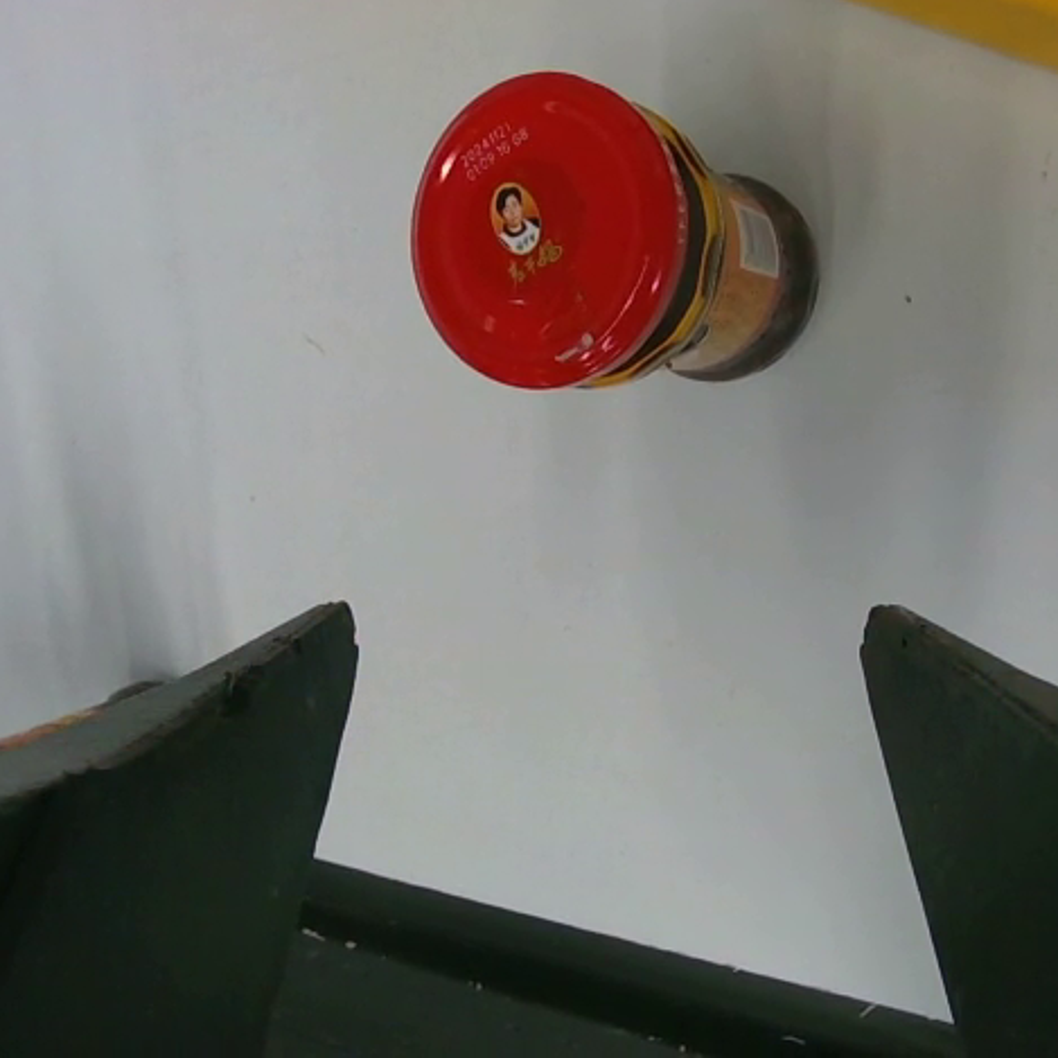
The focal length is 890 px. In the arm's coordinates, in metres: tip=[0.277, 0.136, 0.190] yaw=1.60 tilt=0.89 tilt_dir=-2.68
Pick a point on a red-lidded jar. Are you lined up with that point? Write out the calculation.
Red-lidded jar: pixel (587, 258)
Spot straight below the gripper: (846, 523)
Error right in the picture ≈ -0.022 m
Error up in the picture ≈ 0.068 m
Picture right, in the arm's axes = (cos(yaw), sin(yaw)) = (cos(1.60), sin(1.60)) = (-0.029, 1.000)
Picture up, in the arm's axes = (-sin(yaw), cos(yaw)) = (-1.000, -0.029)
Move = error right × picture right + error up × picture up = -0.022 × (-0.029, 1.000) + 0.068 × (-1.000, -0.029) = (-0.067, -0.024) m
New position = tip + move = (0.277, 0.136) + (-0.067, -0.024) = (0.210, 0.112) m
Distance to move = √((-0.067)² + (-0.024)²) = 0.071 m
Lined up (within 0.02 m)? 0.071 ≥ 0.02, so no
